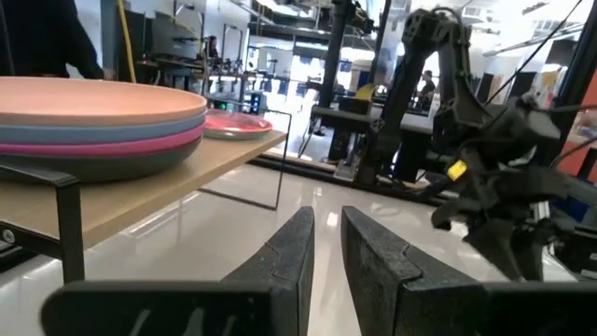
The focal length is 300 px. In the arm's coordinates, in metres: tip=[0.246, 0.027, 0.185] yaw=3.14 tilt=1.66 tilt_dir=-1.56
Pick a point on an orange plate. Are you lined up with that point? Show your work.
Orange plate: at (100, 94)
Going straight down, the gripper lands: below the picture
Gap right in the picture ≈ -0.207 m
Gap up in the picture ≈ 0.195 m
Picture right, in the arm's axes = (cos(yaw), sin(yaw)) = (cos(3.14), sin(3.14)) = (-1.000, 0.002)
Picture up, in the arm's axes = (-sin(yaw), cos(yaw)) = (-0.002, -1.000)
Move = gap right × picture right + gap up × picture up = -0.207 × (-1.000, 0.002) + 0.195 × (-0.002, -1.000) = (0.207, -0.195) m
Target = tip + move = (0.246, 0.027) + (0.207, -0.195) = (0.453, -0.168) m
Distance to move = √(0.207² + (-0.195)²) = 0.284 m
Lined up (within 0.02 m)? 0.284 ≥ 0.02, so no
